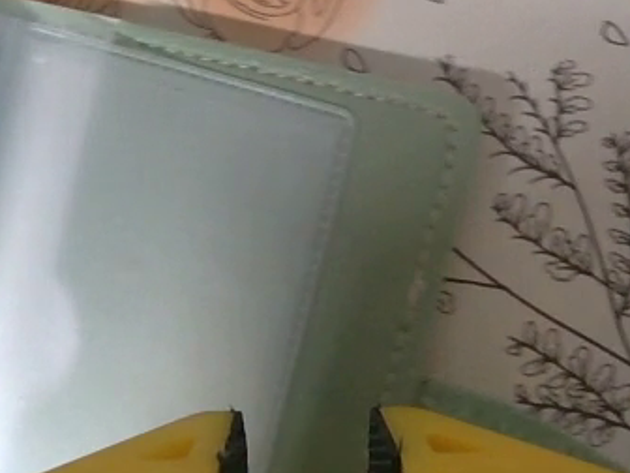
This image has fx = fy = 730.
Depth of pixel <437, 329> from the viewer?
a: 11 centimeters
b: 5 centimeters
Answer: a
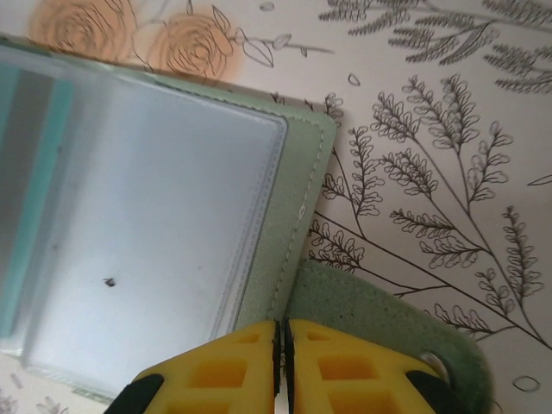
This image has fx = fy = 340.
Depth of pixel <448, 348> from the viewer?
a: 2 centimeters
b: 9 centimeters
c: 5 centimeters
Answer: b
